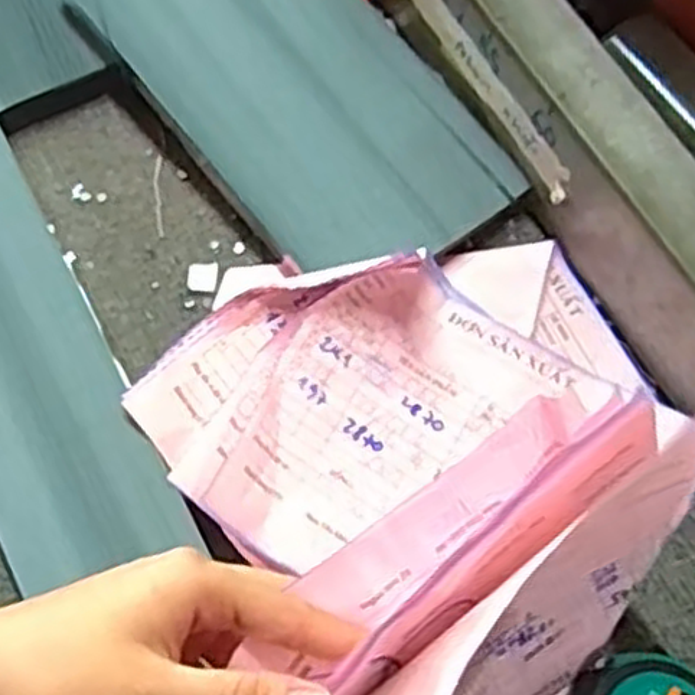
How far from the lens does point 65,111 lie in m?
0.552

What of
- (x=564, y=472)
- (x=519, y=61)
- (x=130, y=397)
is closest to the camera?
(x=564, y=472)

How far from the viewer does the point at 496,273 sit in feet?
1.698

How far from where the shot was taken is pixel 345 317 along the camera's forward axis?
1.511ft

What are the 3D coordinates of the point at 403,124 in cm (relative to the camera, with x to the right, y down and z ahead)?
(2.8, -11.7, 52.0)

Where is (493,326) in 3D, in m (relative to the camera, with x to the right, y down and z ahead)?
(0.073, -0.010, 0.494)

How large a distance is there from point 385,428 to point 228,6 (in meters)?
0.252

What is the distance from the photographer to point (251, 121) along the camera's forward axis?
51.6 centimetres

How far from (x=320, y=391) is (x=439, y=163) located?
0.486ft

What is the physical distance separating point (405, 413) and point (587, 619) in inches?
4.99

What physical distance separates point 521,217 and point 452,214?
0.144 feet

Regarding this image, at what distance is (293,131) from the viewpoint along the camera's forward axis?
0.514 meters

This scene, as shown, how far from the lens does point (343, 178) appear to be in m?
0.509

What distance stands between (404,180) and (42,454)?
237mm

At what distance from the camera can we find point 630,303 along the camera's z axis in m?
0.483

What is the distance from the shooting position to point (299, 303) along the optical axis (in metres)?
0.462

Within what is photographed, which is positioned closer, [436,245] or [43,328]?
[43,328]

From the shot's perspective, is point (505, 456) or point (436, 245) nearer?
point (505, 456)

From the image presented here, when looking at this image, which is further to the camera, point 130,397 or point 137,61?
point 137,61

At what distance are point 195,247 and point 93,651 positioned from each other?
0.927 ft

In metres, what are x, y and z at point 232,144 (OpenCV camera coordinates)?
(-0.063, -0.109, 0.515)

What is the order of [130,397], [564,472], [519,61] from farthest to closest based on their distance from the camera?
[519,61] → [130,397] → [564,472]

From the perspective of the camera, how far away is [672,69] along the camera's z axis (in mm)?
518
